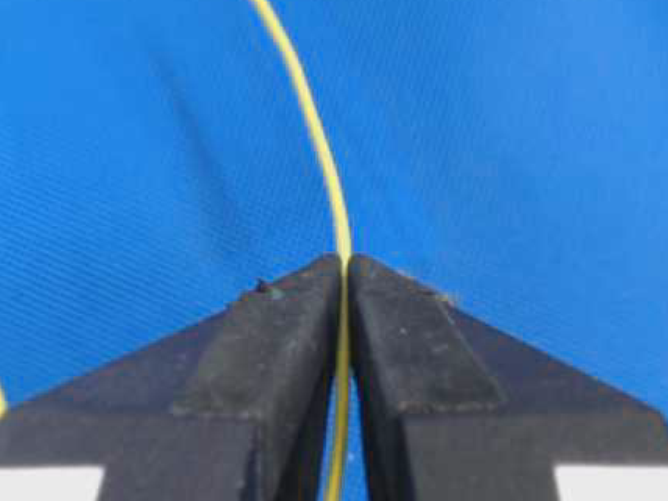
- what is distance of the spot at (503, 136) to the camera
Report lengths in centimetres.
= 21.8
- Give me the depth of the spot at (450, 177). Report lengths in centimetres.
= 21.5
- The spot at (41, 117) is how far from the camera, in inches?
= 8.1
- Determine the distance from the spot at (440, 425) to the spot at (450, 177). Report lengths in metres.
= 0.144
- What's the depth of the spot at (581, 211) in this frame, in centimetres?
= 21.6
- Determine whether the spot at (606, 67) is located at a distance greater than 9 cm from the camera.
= Yes
